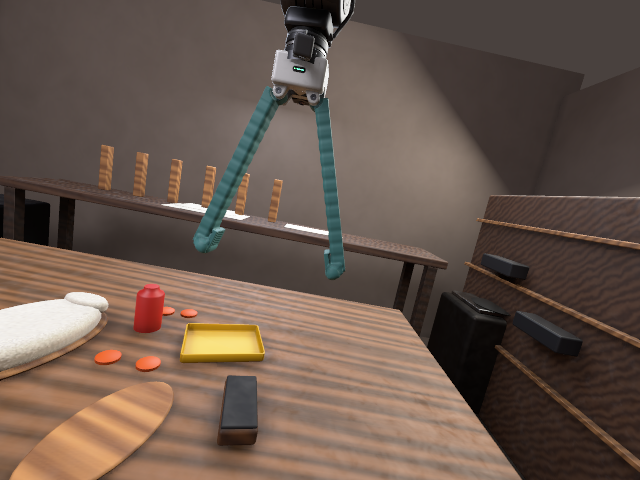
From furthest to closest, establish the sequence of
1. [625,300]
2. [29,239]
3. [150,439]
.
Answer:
[29,239]
[625,300]
[150,439]

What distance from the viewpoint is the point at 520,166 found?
8.232 feet

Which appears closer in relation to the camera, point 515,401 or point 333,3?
point 333,3

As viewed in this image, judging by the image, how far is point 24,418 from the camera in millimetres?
428

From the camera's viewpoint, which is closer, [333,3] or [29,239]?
[333,3]

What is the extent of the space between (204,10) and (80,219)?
2011mm

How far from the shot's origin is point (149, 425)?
0.448 meters

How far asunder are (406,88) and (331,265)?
2421 mm

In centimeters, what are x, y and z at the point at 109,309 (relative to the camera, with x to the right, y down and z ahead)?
(-55.8, 18.4, 77.0)

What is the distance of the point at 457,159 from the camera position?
249.0 cm

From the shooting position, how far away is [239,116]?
240.4cm

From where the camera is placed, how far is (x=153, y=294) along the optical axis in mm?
693

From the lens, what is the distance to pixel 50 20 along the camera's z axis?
7.434 feet

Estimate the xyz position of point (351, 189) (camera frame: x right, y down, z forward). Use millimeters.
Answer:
(273, -437, 2515)

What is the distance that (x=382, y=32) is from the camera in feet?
7.615

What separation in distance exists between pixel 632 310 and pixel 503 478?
102.7 centimetres

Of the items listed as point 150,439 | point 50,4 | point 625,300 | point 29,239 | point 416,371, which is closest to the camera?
point 150,439

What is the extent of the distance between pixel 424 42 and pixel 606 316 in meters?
2.253

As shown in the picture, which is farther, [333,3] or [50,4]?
[50,4]

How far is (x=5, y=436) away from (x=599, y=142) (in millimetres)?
3038

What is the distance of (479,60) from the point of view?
7.766ft

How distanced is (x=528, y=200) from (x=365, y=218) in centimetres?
119.0

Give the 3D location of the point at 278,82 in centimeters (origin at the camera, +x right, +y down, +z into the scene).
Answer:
(-6.0, -22.8, 42.0)
